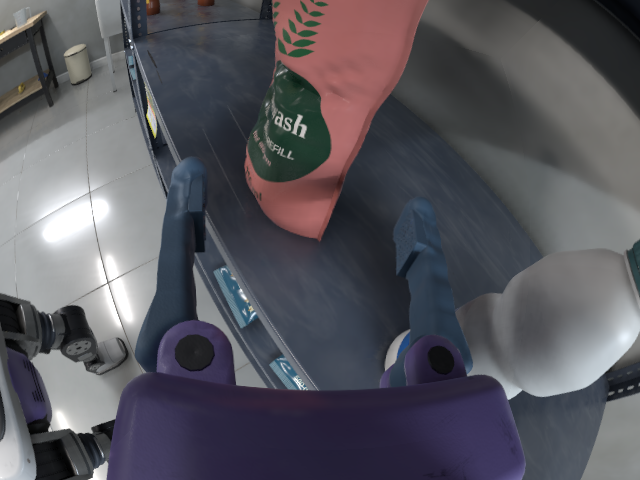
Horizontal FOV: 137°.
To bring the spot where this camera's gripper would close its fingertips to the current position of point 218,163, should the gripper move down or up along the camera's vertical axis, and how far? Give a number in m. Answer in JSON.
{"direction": "up", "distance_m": 0.058}

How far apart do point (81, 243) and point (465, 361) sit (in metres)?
1.52

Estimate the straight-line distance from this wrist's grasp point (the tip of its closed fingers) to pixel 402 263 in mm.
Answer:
57

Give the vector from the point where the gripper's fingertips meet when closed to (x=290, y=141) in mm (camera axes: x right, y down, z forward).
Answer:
(-12, -38, 20)

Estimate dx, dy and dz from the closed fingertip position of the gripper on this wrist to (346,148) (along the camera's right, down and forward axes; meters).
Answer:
(0.022, -0.033, 0.020)

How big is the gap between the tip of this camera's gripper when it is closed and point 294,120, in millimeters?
49

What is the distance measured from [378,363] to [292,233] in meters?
0.13

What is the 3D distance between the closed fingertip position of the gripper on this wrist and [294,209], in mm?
70

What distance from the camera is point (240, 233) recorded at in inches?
8.81

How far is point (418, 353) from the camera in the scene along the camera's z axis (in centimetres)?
6.5

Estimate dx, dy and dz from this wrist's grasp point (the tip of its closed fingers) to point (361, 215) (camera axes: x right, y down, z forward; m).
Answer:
(0.048, -0.003, 0.134)

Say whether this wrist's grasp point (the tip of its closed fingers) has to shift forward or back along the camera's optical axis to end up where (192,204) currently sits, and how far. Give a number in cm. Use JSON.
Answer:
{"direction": "back", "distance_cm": 4.3}

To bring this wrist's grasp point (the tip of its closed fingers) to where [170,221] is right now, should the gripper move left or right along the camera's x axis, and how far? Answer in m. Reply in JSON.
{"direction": "left", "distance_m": 0.047}

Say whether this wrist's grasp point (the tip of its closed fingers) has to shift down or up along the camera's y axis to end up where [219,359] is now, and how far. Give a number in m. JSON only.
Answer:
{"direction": "down", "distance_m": 0.048}

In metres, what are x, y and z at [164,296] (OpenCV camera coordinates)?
(-0.042, 0.015, 0.062)

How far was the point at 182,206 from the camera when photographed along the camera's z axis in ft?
0.30

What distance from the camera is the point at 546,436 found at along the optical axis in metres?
0.18

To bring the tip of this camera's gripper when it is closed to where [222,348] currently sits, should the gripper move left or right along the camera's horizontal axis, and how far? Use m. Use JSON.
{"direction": "left", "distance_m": 0.016}

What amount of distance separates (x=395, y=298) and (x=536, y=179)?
31.9 cm

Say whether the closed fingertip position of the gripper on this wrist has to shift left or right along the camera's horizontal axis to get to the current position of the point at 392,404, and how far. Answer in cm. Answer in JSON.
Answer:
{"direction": "right", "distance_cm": 1.9}
